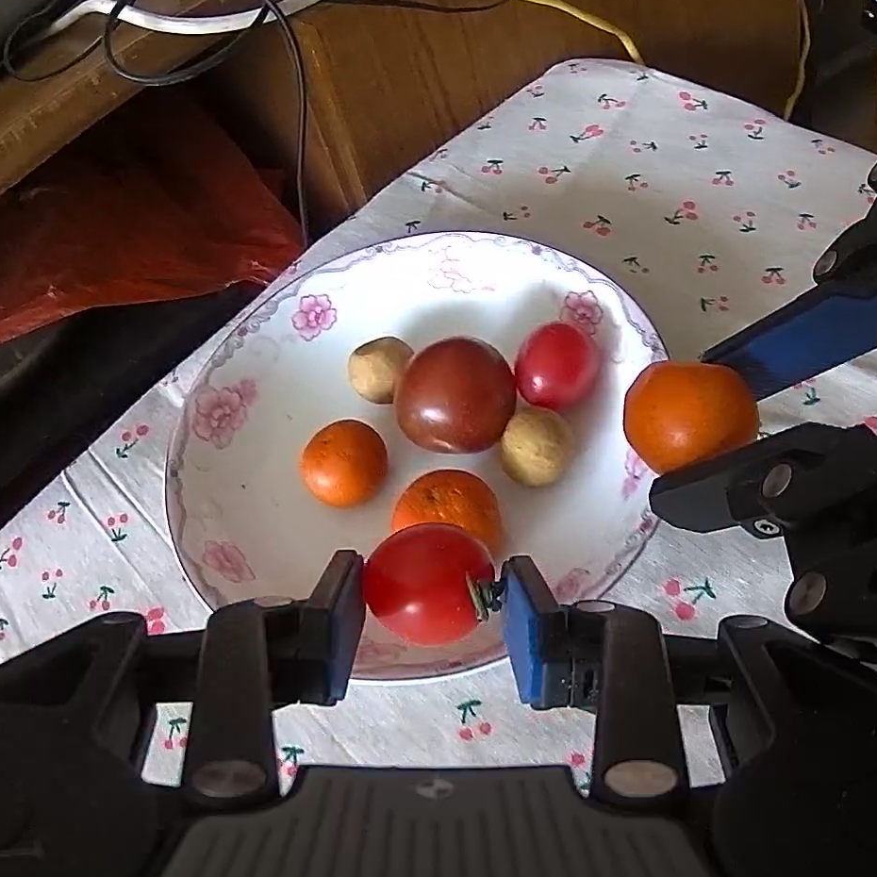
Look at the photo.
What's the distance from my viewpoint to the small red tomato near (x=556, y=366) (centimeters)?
about 22.6 cm
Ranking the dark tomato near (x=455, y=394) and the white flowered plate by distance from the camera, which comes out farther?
the white flowered plate
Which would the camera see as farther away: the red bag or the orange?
the red bag
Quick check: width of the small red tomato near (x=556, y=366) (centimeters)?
about 2.8 cm
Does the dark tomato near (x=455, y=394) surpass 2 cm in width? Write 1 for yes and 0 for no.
1
